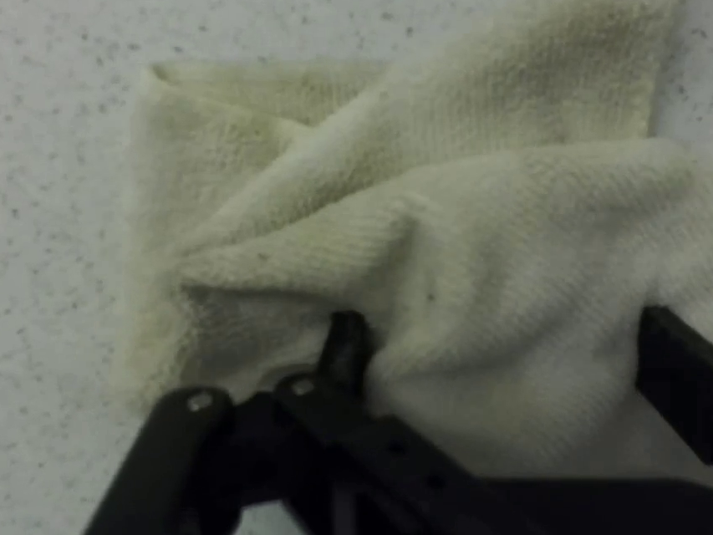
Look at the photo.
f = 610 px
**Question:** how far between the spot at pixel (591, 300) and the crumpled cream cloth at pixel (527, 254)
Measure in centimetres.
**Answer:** 2.1

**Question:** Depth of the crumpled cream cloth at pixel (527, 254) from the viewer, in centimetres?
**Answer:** 14.0

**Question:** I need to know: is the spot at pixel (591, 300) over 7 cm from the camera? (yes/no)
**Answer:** Yes.

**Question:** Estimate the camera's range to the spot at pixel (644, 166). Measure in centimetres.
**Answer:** 13.5

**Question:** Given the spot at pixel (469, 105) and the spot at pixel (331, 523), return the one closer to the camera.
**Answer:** spot at pixel (331, 523)

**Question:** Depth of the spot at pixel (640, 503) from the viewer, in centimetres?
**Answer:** 8.9

